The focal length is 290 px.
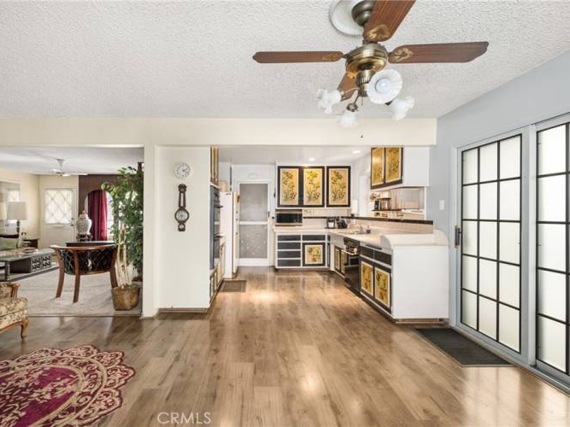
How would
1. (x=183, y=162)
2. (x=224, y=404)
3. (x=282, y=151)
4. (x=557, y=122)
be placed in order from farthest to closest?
(x=282, y=151) → (x=183, y=162) → (x=557, y=122) → (x=224, y=404)

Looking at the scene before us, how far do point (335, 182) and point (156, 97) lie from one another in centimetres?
462

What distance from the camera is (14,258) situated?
5.03 m

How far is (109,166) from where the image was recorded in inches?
269

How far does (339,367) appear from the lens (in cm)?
247

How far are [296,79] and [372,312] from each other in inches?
117

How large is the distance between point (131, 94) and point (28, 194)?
25.2ft

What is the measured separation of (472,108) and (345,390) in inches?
118

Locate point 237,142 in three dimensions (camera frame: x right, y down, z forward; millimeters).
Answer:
(-601, -884, 3575)

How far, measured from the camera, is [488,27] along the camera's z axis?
1.91 metres

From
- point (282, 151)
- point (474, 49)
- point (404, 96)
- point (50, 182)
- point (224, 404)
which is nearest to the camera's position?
point (474, 49)

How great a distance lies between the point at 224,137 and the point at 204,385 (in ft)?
8.68

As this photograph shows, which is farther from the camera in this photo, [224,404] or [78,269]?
[78,269]

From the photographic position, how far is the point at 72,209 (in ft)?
27.0

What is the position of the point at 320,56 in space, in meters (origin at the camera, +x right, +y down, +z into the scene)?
(0.18, -0.82, 1.53)

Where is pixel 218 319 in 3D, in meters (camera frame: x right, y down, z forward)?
(-0.82, 1.29, 3.50)

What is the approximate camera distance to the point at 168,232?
3732 millimetres

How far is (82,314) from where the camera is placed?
3.58 metres

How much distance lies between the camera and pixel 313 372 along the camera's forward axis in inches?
93.6

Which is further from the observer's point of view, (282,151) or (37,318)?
(282,151)

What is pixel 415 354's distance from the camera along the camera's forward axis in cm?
276

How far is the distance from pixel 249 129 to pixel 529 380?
352 centimetres

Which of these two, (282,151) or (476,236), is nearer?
(476,236)
